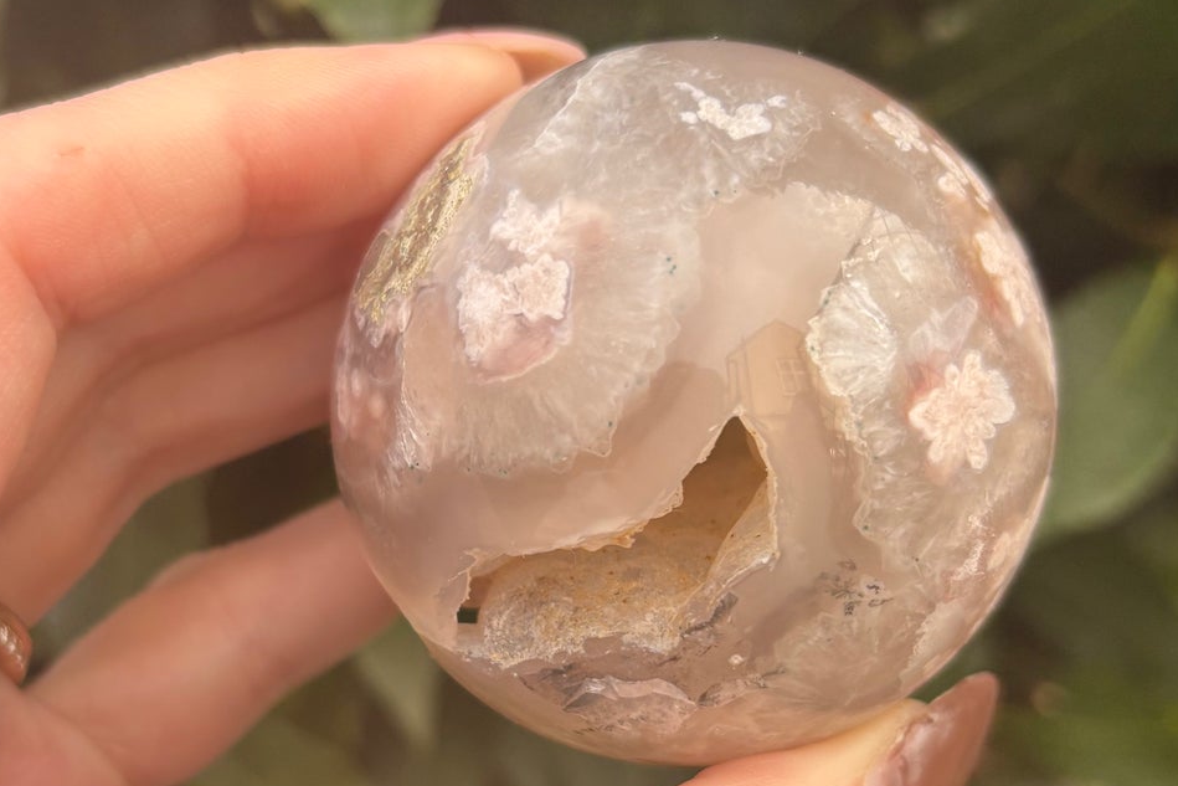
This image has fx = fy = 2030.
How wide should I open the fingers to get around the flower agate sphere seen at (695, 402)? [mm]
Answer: I'd put it at 62 millimeters.
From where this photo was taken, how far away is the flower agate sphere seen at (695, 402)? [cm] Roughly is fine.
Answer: Somewhere near 17 centimeters.
